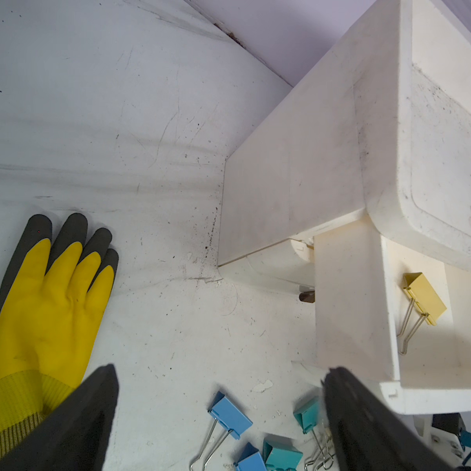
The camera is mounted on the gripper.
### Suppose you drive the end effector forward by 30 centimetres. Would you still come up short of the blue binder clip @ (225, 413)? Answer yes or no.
No.

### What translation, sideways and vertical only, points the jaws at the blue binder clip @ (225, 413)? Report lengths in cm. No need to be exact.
0 to the left, 24 down

